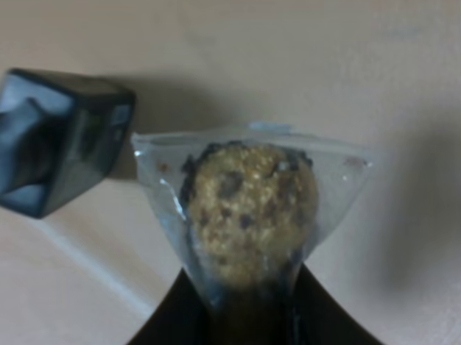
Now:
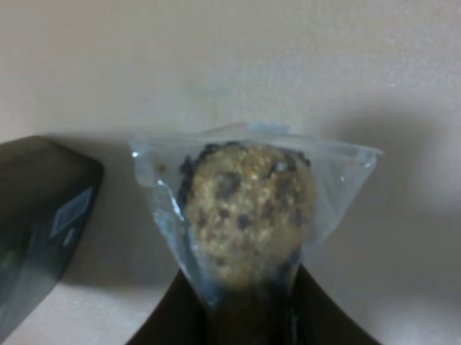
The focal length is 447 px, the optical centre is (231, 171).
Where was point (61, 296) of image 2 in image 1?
[109, 187]
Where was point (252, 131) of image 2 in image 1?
[231, 65]
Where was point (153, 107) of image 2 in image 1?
[166, 53]
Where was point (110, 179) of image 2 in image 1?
[139, 104]
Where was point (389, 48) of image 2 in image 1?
[312, 7]
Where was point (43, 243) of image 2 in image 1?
[110, 125]
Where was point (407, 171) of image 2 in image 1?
[330, 86]
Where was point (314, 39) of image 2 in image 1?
[266, 3]
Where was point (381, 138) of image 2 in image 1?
[312, 65]
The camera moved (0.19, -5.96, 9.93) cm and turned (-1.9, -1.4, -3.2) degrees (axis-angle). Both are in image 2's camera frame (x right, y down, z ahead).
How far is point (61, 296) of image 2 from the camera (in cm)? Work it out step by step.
Same point in image 1: (109, 187)
Lens distortion: small
With the camera's turn undone = (109, 187) rotated by (1.9, 1.4, 3.2) degrees = (120, 166)
Shift in y = 166 - 296 = -130 px
Pixels from centre = 166 - 171 = -5 px
Depth = (focal length · move down - pixels from centre · move ahead) / shift = (447 · (-5.96) - (-5) · 9.93) / (-130) = (-2664.12 - (-49.65)) / (-130) = -2614.47 / (-130) = 20.1 cm
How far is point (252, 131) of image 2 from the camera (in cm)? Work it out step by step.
Same point in image 1: (231, 65)
Lens distortion: small
With the camera's turn undone = (231, 65) rotated by (1.9, 1.4, 3.2) degrees = (248, 50)
Shift in y = 50 - 131 = -81 px
Pixels from centre = 50 - 171 = -121 px
Depth = (focal length · move down - pixels from centre · move ahead) / shift = (447 · (-5.96) - (-121) · 9.93) / (-81) = (-2664.12 - (-1201.53)) / (-81) = -1462.59 / (-81) = 18.1 cm
